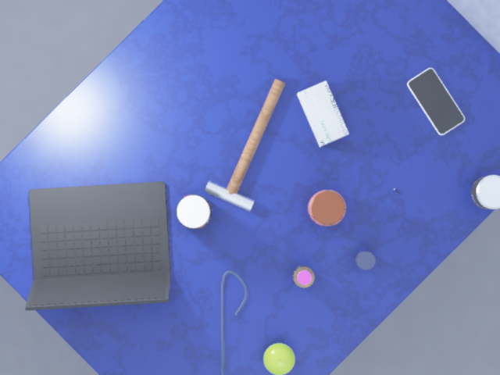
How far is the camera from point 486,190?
417.6cm

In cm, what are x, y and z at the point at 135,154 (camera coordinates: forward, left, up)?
(428.8, 25.4, 7.4)

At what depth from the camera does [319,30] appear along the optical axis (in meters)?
4.29

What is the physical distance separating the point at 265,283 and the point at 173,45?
0.57m

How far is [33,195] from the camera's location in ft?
14.03

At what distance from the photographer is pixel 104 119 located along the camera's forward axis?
4.29 m

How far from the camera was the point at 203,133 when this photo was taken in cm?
428.9

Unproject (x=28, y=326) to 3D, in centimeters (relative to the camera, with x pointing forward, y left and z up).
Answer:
(493.5, 56.6, -35.5)

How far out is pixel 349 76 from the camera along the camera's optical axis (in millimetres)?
4291

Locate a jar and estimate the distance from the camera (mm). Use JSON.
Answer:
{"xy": [326, 208], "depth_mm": 4148}

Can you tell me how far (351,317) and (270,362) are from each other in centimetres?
21.2

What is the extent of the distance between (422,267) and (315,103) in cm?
43.8

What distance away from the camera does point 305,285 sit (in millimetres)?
4186

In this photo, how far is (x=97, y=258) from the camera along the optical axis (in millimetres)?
4272

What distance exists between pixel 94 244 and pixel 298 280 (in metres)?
0.47

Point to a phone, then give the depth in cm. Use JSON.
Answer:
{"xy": [436, 101], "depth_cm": 428.2}
